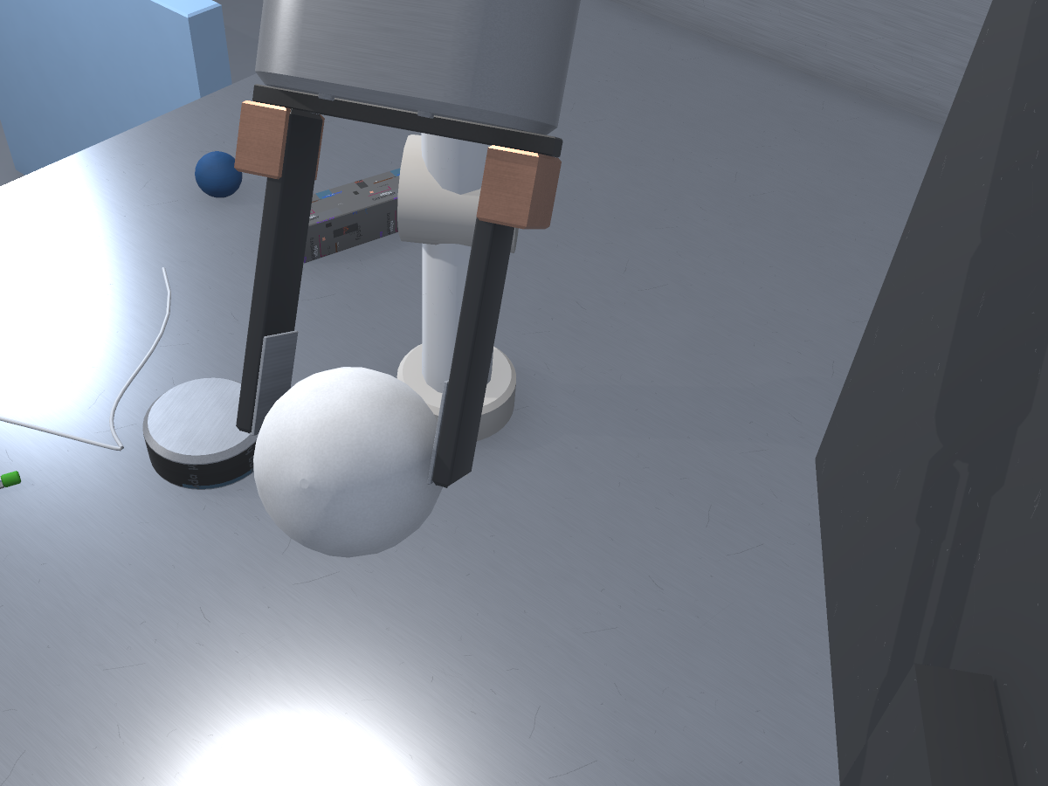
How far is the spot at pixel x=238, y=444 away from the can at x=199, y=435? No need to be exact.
About 3 cm

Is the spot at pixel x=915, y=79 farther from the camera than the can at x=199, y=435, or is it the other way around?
The spot at pixel x=915, y=79

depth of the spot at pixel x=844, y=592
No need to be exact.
About 53 cm

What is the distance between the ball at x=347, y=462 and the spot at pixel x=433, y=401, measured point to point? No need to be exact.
About 43 cm

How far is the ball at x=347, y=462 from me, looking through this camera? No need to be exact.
About 33 cm

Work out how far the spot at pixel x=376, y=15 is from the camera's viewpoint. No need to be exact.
About 31 cm

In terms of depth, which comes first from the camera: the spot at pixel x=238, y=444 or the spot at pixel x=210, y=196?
The spot at pixel x=238, y=444

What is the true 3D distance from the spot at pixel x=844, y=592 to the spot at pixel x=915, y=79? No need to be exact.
About 84 cm

